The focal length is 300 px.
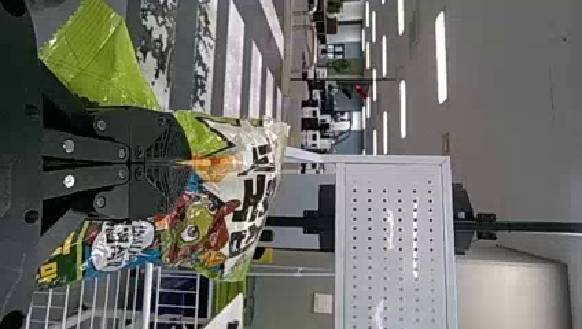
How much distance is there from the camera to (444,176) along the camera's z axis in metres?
0.53
